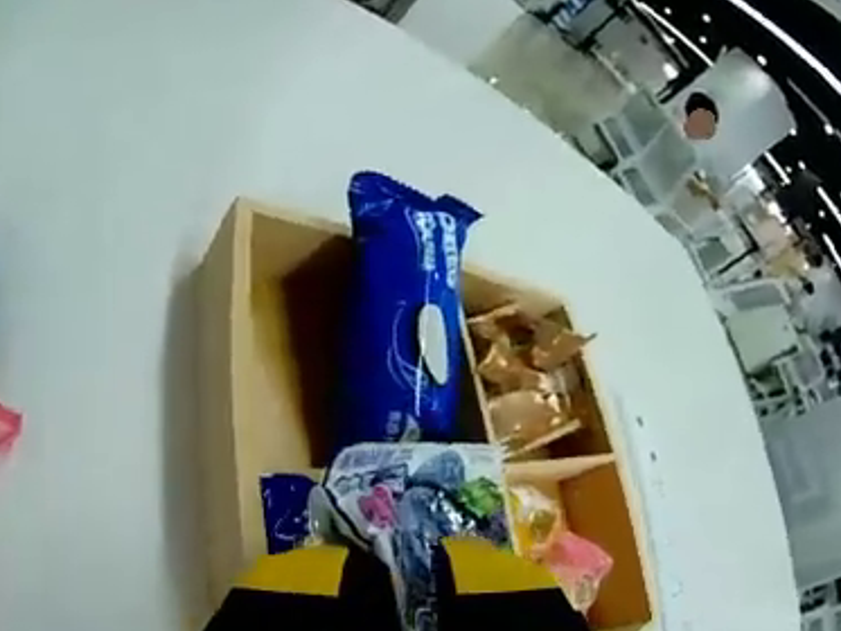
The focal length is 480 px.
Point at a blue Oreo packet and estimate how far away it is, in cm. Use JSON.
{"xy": [404, 363], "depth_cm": 16.4}
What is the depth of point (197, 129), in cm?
23.0
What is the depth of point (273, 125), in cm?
27.0
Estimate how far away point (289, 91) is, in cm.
29.8
